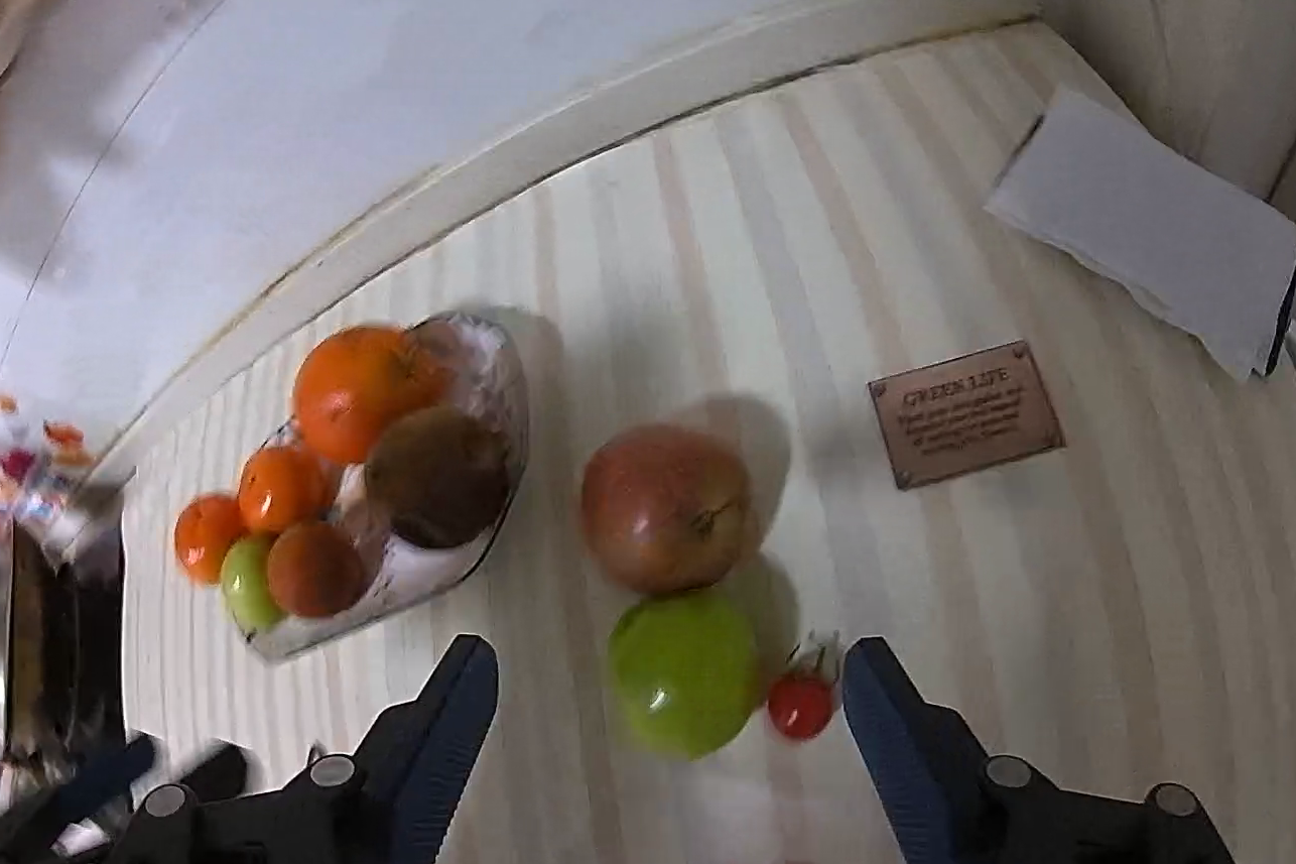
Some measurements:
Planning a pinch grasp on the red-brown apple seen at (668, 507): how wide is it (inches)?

2.5 inches

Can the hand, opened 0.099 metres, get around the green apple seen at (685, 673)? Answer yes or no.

yes

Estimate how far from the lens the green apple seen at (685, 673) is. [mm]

202 millimetres

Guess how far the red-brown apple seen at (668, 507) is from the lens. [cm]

20.9 centimetres

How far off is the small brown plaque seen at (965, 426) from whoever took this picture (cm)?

22.9 centimetres

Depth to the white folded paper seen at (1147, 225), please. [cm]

19.8 centimetres

